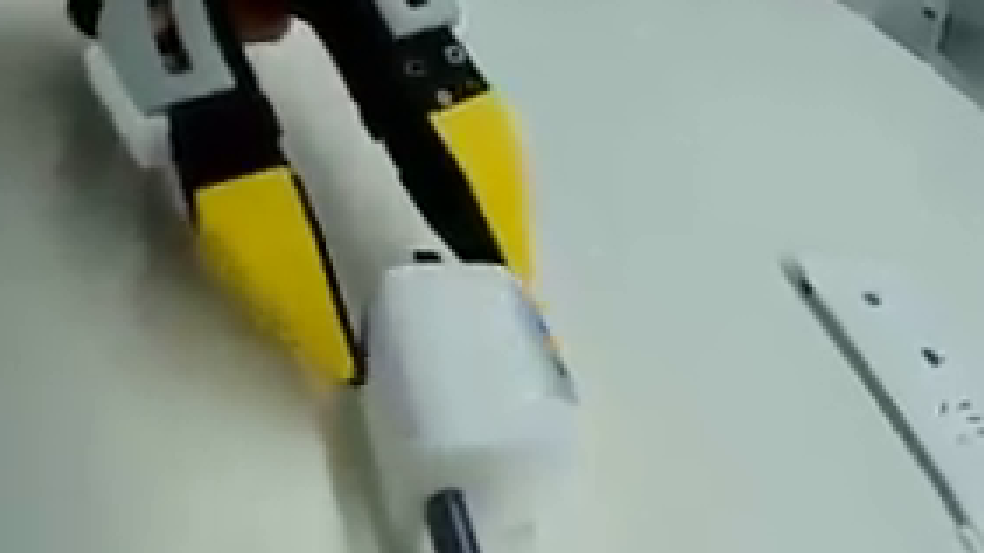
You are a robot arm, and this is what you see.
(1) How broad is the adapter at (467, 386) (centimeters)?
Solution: roughly 4.1 centimeters
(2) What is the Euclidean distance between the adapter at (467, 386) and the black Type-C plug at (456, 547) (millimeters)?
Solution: Roughly 30 millimeters.
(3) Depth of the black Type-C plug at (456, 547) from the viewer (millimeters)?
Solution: 128 millimeters.
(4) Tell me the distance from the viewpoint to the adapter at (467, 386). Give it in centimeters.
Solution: It's roughly 13.7 centimeters from the lens.
